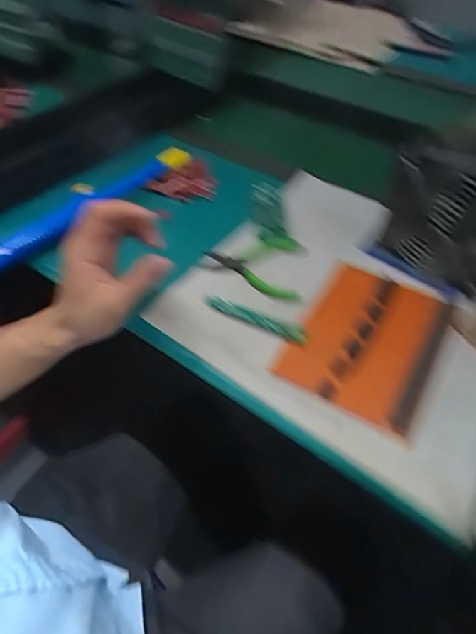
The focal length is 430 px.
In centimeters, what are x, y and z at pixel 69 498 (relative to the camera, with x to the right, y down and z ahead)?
(-19.6, 21.3, 50.8)

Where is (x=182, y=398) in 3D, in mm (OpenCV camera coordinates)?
(-80, 117, 621)

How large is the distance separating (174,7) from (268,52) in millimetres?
266

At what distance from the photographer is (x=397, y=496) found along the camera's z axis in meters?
0.327

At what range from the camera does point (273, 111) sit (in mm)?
756

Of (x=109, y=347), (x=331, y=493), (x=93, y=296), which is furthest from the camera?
(x=109, y=347)

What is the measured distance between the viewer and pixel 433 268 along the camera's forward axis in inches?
18.34

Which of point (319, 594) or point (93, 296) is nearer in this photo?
point (93, 296)

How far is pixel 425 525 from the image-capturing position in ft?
1.045

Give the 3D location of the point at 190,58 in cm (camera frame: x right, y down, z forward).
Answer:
(-7.7, -41.8, 70.3)

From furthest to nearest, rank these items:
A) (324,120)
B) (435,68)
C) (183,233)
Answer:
1. (435,68)
2. (324,120)
3. (183,233)

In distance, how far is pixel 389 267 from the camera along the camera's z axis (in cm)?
47.4

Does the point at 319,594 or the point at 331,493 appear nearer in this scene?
the point at 319,594

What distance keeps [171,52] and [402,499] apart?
0.745 meters

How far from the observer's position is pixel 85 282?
0.347 meters

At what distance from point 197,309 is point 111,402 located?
0.892 ft

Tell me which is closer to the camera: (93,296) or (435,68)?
(93,296)

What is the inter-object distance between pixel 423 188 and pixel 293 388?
0.234 m

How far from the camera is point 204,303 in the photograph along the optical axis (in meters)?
0.446

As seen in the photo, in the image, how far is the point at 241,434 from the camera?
1.979 ft

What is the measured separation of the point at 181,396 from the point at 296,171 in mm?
349

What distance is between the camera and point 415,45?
2.735 feet

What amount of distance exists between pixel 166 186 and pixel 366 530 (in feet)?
1.691
